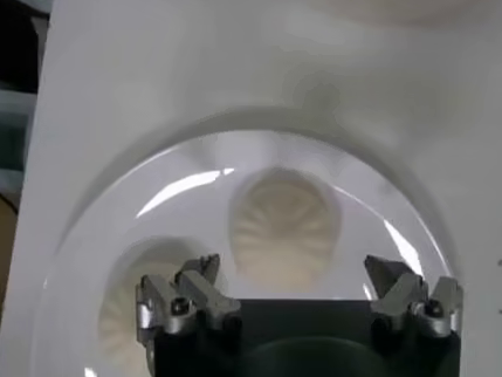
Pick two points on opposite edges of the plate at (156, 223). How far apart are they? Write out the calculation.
Physical size ≈ 27.1 cm
Edges: (39, 307), (391, 184)
Size in the image = √((391 − 39)² + (307 − 184)²) = 373 px
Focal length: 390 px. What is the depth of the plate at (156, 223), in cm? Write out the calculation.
Depth = focal length × physical size / size in the image = 390 × 27.1 / 373 = 28.3 cm
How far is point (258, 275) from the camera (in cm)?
30.1
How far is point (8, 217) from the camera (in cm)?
104.2
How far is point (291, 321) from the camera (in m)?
0.145
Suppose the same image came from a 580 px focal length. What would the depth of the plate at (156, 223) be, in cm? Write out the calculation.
Depth = focal length × physical size / size in the image = 580 × 27.1 / 373 = 42.1 cm
